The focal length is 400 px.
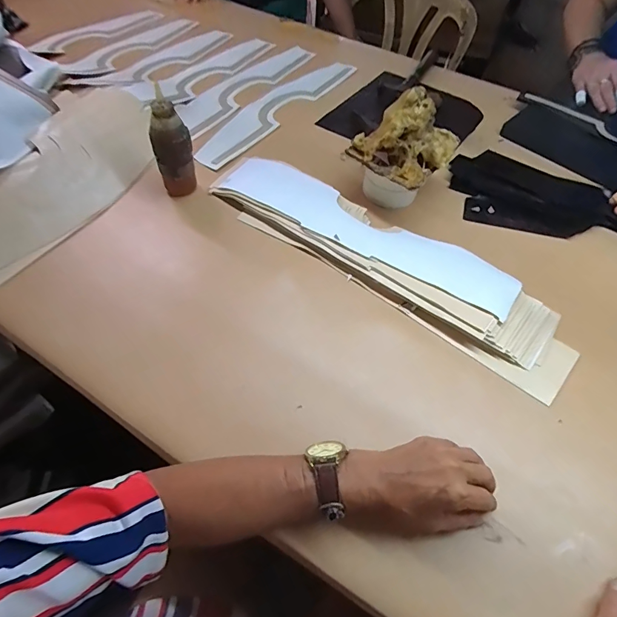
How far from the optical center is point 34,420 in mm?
714

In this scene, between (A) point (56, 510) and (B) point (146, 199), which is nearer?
(A) point (56, 510)

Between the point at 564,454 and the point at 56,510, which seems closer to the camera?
the point at 56,510

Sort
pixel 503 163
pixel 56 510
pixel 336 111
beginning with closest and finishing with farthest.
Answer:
pixel 56 510
pixel 503 163
pixel 336 111

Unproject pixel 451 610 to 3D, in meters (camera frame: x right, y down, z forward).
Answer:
(0.118, 0.248, 0.322)

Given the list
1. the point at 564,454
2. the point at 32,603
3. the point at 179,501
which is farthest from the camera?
the point at 564,454

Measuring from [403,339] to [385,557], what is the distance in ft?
0.77

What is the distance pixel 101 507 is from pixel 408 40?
1.48m

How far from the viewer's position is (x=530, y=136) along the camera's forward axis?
0.73m

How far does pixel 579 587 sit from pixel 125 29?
1181mm

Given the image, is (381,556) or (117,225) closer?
(381,556)

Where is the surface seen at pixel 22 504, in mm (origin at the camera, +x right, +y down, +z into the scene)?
(-188, 129, 261)

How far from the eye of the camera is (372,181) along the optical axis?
590 mm

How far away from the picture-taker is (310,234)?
21.15 inches

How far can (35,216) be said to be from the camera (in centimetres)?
52.0

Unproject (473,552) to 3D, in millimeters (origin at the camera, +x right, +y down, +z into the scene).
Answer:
(147, 217, 349)

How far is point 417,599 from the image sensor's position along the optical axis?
12.86 inches

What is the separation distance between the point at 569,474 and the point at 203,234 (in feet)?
1.77

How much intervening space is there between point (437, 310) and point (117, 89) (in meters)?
0.65

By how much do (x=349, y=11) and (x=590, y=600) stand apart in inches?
57.94

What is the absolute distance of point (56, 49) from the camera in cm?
82.3

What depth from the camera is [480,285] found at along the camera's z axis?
19.62 inches

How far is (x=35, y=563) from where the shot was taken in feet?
0.75
